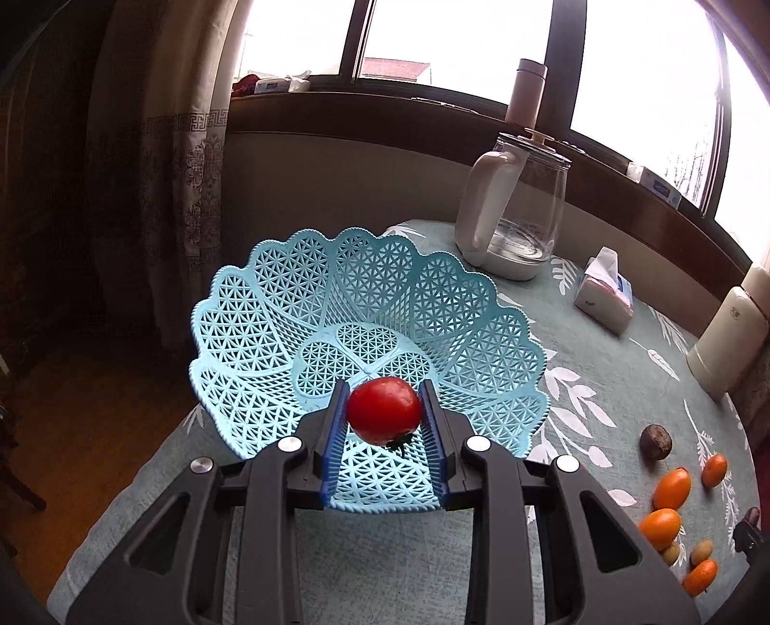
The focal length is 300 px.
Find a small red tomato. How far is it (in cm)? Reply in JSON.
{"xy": [383, 408], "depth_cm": 9.9}
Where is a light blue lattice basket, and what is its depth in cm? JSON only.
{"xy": [356, 306], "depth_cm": 24.5}
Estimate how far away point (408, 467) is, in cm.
14.2
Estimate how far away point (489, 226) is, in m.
0.34
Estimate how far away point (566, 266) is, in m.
0.45
